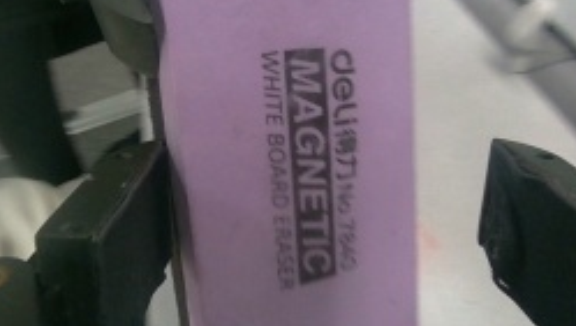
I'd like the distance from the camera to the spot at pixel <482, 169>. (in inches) 8.2 inches
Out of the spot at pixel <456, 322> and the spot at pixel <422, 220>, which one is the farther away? The spot at pixel <422, 220>
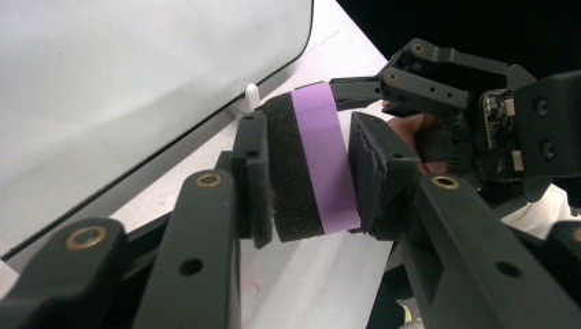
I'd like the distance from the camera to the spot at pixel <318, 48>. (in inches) 14.1 inches
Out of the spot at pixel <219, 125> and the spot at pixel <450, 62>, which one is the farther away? The spot at pixel <219, 125>
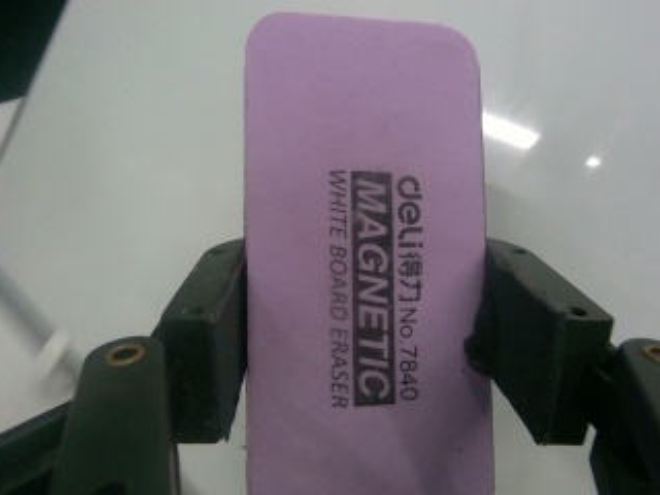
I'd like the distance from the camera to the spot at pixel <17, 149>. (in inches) 10.2 inches
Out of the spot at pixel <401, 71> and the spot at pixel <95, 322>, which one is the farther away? The spot at pixel <95, 322>
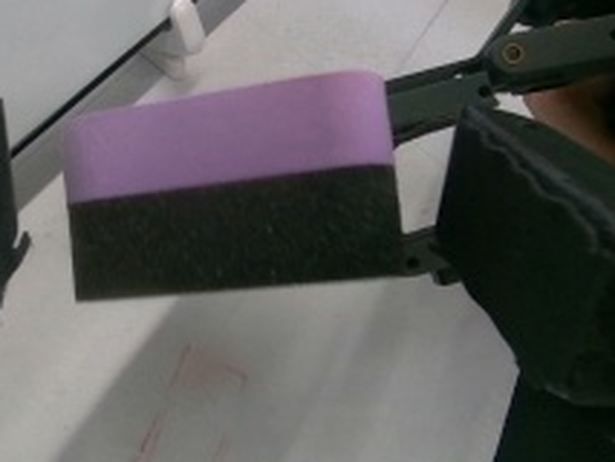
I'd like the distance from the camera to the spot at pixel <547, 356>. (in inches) 3.6 inches
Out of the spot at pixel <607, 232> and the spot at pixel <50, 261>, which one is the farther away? The spot at pixel <50, 261>
